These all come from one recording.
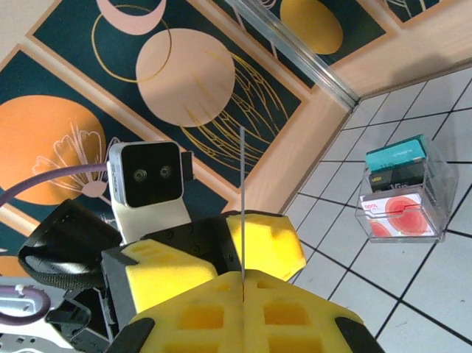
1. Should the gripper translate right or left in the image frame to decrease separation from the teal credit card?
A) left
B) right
B
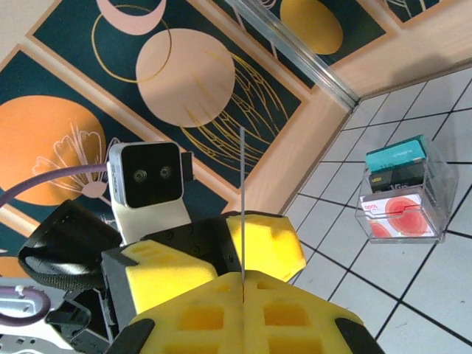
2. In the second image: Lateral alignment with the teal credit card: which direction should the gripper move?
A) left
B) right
B
